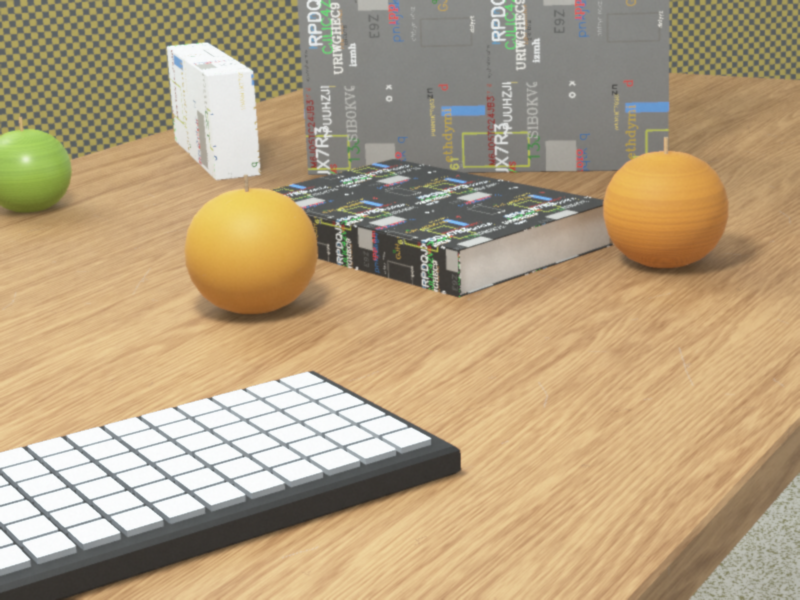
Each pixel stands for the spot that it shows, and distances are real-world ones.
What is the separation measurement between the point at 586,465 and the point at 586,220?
0.344 m

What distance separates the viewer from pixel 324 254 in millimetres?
1052

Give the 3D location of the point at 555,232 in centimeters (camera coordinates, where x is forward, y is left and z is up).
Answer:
(101.8, -10.0, 4.3)

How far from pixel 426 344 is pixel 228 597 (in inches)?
11.68

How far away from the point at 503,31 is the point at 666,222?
0.326 m

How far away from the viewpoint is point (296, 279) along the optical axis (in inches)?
36.57

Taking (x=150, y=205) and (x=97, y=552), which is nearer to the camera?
(x=97, y=552)

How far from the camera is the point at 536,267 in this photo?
1012 millimetres

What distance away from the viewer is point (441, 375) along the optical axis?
0.839 m

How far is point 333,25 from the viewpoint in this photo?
49.25 inches

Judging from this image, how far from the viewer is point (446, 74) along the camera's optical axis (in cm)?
125.2

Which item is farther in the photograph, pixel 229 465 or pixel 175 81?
pixel 175 81

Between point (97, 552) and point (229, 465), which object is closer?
point (97, 552)

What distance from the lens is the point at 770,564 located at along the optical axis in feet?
6.604

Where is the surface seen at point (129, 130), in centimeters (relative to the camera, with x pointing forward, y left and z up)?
(437.9, 74.9, 47.0)

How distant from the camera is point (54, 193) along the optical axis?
1198 millimetres

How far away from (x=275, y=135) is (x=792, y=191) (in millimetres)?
495
